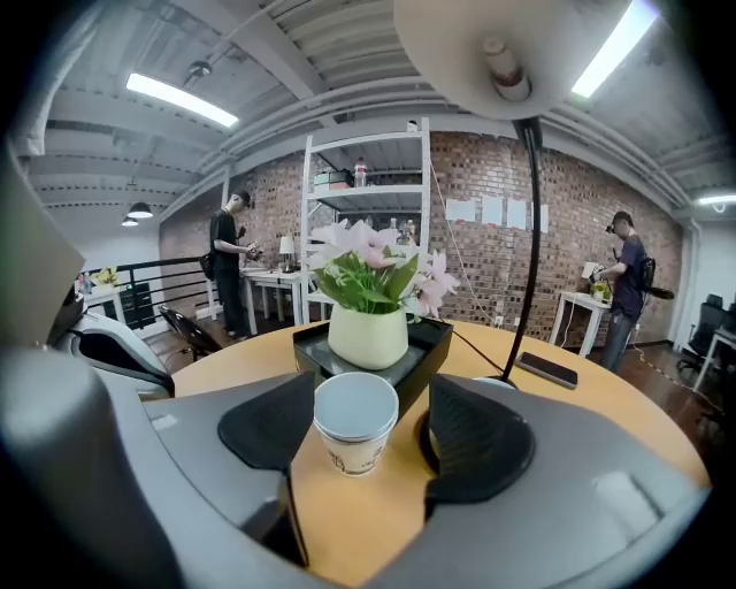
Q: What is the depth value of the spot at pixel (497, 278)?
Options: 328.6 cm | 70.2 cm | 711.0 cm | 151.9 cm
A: 151.9 cm
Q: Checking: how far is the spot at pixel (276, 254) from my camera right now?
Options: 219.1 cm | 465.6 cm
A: 219.1 cm
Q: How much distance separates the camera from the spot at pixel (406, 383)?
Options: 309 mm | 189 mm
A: 189 mm
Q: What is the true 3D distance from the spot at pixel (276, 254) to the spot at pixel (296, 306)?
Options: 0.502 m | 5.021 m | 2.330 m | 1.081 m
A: 1.081 m
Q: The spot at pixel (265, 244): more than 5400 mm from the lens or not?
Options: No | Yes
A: No
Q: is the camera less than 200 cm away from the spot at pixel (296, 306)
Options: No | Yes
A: Yes
